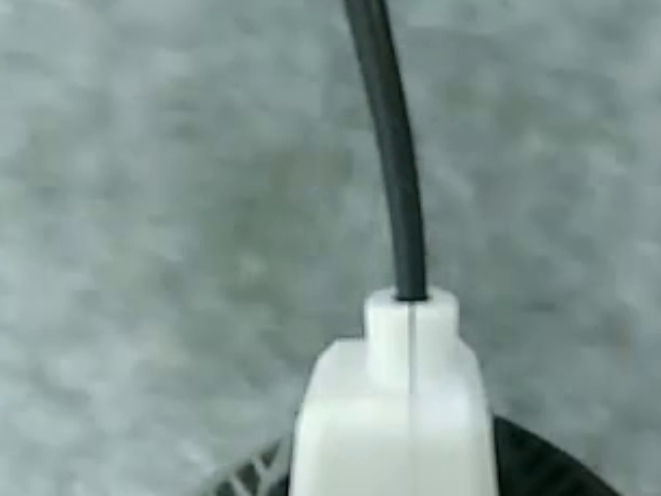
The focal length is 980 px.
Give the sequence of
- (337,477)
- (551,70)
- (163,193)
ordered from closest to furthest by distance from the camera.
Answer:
(337,477) < (551,70) < (163,193)

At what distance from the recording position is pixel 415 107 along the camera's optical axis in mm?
150

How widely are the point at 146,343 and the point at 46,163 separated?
0.114 feet

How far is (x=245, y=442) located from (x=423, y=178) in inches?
2.10

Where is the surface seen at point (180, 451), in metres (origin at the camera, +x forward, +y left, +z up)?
(0.168, 0.025, -0.034)

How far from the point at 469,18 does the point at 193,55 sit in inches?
1.78

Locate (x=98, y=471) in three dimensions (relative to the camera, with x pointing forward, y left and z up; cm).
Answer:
(17.4, 4.0, -3.9)

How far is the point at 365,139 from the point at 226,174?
2.4 centimetres

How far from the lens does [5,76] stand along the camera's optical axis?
17.4cm

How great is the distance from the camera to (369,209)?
154mm

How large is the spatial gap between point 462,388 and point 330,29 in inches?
2.67

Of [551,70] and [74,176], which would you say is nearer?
[551,70]

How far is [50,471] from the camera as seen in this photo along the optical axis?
0.177 m

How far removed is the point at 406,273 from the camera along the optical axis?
0.113 meters

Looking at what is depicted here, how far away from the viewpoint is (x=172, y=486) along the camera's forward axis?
0.554 ft

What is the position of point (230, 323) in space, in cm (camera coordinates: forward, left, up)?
(16.3, 1.6, -1.3)

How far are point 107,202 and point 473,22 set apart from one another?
6.8 cm

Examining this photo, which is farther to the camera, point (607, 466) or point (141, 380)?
point (141, 380)

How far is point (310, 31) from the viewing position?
15.5 centimetres

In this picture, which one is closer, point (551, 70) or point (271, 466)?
point (271, 466)

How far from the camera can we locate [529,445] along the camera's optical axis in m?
0.120

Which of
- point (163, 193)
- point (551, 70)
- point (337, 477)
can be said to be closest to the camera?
point (337, 477)

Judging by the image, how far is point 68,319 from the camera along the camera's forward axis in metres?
0.174
